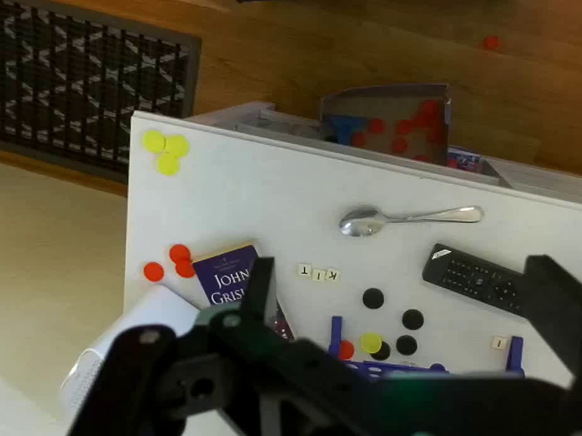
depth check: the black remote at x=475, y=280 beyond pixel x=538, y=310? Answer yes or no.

Yes.

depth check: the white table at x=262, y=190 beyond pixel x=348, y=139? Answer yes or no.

No.

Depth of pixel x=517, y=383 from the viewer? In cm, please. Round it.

Around 9 cm.

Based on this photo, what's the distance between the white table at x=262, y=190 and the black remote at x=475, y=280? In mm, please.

Straight line: 321 mm.

